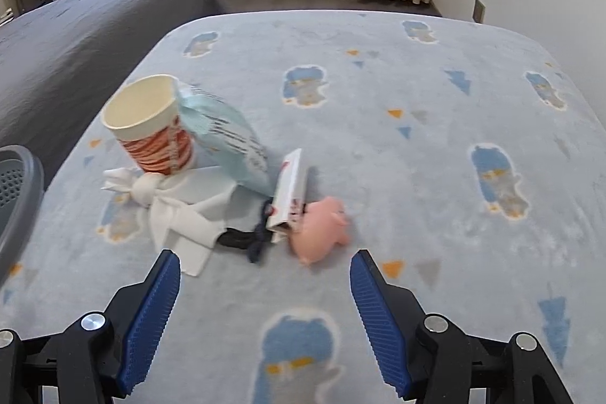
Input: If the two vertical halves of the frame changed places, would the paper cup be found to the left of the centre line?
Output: no
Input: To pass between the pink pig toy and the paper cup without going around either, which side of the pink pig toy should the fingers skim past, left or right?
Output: left
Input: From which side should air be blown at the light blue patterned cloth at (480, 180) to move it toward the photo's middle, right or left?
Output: right
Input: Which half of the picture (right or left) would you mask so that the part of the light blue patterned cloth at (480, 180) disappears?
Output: right
